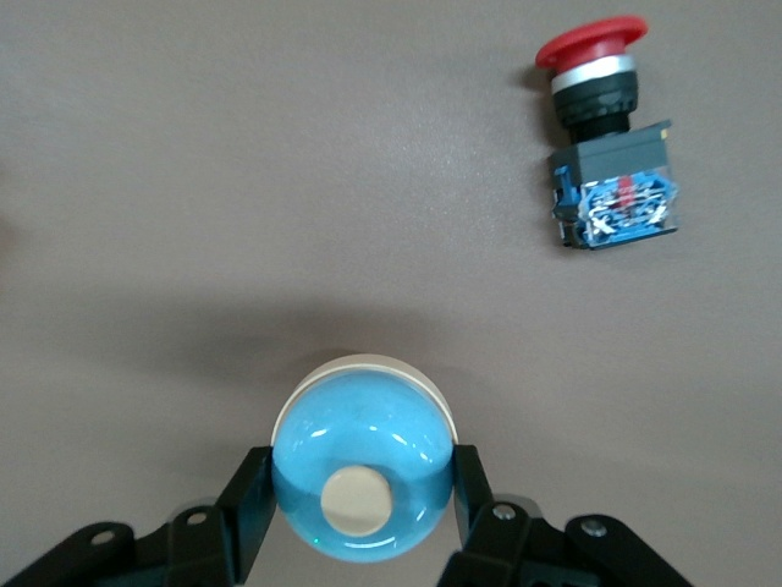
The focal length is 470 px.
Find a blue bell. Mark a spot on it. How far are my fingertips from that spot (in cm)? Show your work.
Where the fingertips would meet: pixel (362, 467), depth ≈ 16.4 cm
Blue bell: pixel (361, 473), depth ≈ 12.9 cm
Forward = object depth − fingertip depth = 12.9 − 16.4 = -3.5 cm
Right of the fingertips ≈ 0.2 cm
Down from the fingertips ≈ -1.1 cm
Straight-line distance = √(forward² + right² + down²) = √((-3.5)² + 0.2² + (-1.1)²) = 3.7 cm
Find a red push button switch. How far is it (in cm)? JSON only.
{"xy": [600, 135], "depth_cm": 17.2}
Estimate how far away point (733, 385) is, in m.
0.209
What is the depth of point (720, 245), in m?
0.202
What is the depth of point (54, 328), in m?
0.199
